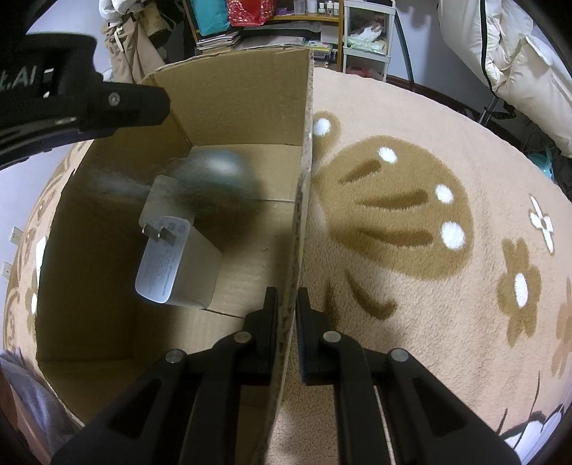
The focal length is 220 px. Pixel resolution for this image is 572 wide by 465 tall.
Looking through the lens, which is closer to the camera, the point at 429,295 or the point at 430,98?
the point at 429,295

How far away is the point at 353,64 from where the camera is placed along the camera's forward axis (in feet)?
2.619

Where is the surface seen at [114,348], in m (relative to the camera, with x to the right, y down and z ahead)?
(-0.146, 0.095, 0.129)

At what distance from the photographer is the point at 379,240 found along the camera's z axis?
0.556ft

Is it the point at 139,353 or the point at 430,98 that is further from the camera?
the point at 430,98

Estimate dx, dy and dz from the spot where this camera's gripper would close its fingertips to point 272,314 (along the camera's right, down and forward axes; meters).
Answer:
(-0.006, -0.003, -0.037)

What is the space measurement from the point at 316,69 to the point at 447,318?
0.408m

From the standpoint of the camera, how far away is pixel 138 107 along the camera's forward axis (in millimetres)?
65

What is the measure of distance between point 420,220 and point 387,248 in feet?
0.154

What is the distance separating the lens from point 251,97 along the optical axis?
0.160 meters

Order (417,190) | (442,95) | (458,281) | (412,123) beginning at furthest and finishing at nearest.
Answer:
(442,95)
(412,123)
(417,190)
(458,281)

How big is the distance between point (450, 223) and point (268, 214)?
0.173 m

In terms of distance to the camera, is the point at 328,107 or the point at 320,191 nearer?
the point at 320,191

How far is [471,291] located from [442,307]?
0.038 meters

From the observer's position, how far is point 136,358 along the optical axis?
0.483 feet

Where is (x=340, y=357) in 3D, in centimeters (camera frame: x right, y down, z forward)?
(1.9, 4.0, 6.5)

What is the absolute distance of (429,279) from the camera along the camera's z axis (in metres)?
0.151

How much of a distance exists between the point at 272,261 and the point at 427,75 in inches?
52.66

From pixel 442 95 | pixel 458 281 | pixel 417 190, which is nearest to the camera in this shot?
pixel 458 281

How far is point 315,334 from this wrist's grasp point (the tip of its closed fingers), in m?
0.050

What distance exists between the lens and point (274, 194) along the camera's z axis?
19.2 cm

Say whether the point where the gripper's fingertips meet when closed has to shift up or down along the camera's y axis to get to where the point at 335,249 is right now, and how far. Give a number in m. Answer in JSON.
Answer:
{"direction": "up", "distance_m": 0.027}

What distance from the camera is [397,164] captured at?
0.199m

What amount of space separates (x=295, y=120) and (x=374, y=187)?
0.095 metres

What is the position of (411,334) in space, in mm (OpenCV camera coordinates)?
(97, 74, 137)

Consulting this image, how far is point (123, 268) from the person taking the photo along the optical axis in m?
0.149

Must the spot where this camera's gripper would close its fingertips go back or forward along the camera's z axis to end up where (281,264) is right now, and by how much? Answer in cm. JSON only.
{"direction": "forward", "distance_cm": 3.9}
